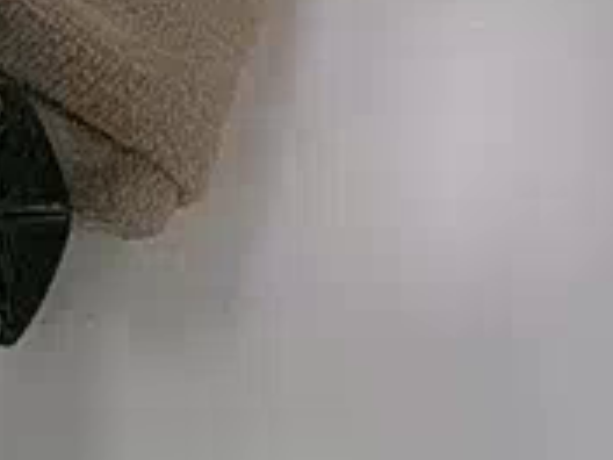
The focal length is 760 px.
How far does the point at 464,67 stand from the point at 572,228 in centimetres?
8.1

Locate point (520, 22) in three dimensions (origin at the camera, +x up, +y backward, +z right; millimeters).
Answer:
(96, -344, 99)

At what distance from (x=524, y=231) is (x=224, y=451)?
149 millimetres

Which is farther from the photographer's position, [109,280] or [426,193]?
[426,193]

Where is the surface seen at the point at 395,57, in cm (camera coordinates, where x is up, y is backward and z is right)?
(7.0, -30.5, 3.6)

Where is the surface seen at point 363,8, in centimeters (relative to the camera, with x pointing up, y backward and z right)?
(9.1, -30.7, 2.4)

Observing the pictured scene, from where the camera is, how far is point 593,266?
31.0 cm

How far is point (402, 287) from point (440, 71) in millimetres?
99

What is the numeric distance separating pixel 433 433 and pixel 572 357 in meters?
0.072

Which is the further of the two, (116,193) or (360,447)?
(360,447)

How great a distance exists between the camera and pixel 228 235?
0.249 metres

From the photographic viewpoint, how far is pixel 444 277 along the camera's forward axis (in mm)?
277

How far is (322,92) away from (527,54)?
11.2cm

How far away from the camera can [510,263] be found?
0.293 m

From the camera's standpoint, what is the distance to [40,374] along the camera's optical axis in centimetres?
21.1

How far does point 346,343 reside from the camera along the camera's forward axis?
25.3 centimetres

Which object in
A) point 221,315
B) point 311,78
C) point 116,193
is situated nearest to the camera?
point 116,193

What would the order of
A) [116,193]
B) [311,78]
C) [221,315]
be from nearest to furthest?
[116,193], [221,315], [311,78]

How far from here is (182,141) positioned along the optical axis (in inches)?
8.46

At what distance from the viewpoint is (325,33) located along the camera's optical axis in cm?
29.4

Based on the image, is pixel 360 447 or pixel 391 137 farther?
pixel 391 137

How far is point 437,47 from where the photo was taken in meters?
0.317
